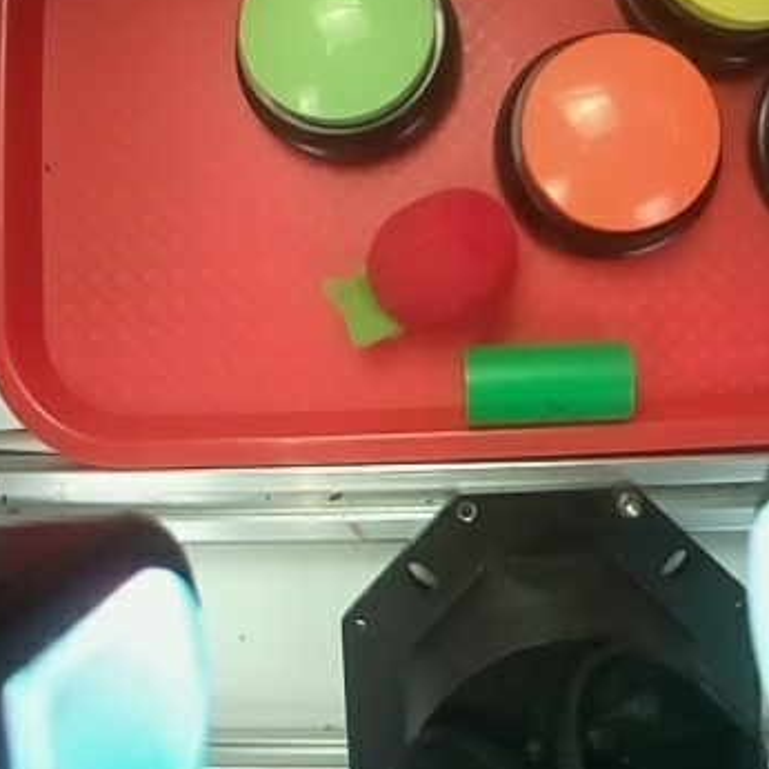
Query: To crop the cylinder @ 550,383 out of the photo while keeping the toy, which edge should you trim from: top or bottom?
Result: Bottom
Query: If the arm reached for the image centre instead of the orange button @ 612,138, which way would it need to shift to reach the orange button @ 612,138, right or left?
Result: Right
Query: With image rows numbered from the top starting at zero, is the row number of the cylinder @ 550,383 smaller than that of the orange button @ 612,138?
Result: No
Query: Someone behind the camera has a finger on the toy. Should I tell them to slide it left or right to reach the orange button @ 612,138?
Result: Right
